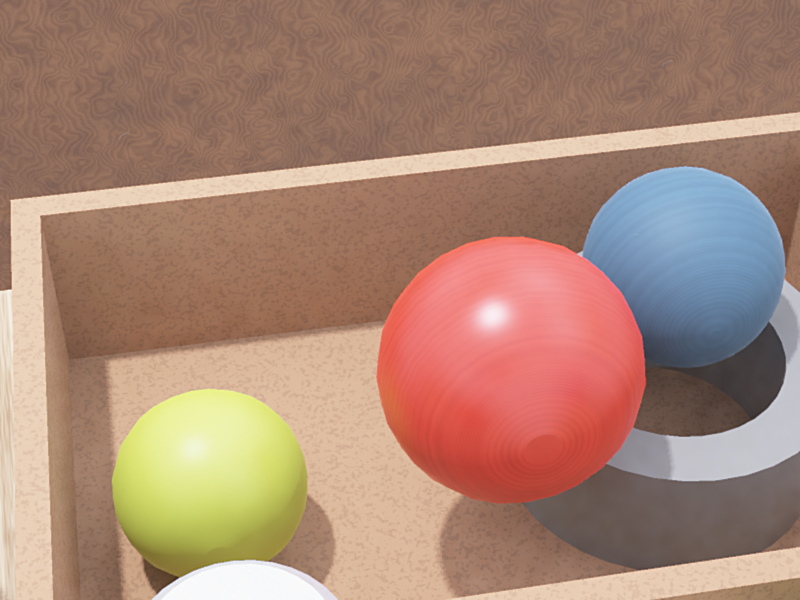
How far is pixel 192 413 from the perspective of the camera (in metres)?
0.505

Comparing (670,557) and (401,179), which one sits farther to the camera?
(401,179)

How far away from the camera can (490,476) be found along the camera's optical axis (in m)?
0.465

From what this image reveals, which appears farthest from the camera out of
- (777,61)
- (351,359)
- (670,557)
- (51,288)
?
(777,61)

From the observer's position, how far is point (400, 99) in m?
1.056

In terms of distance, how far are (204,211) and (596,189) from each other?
14.4 cm

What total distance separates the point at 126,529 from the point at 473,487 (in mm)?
116

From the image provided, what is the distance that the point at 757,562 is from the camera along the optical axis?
1.488 ft

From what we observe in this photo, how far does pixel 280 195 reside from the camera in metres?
0.570

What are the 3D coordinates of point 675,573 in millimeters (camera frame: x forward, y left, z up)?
(451, -77, -76)

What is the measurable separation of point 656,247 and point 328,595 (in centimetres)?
18.6

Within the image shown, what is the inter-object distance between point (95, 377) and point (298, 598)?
24.8 centimetres

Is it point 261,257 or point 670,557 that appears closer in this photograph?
point 670,557

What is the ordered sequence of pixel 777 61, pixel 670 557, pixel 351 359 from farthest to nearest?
pixel 777 61
pixel 351 359
pixel 670 557

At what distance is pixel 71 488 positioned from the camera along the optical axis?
54.8 centimetres

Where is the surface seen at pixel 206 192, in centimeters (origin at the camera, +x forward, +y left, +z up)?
(56.6, 6.8, 3.8)

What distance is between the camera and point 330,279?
1.978ft

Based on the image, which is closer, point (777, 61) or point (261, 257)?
point (261, 257)

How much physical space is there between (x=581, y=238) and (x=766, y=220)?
0.102 meters

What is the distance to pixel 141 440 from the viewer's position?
1.661ft

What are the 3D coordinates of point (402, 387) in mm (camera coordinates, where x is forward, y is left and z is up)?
(465, -1, -25)

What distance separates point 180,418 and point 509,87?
608 mm

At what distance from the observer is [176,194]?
565 mm
